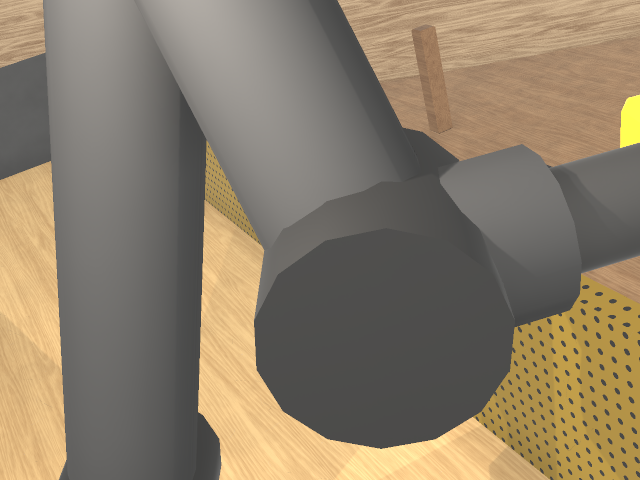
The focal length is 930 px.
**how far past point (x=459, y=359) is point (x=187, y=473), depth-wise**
It's 17.9 cm farther away.

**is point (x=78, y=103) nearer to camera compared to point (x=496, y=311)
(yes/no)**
No

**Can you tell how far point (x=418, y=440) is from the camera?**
I'd say 34.6 cm.

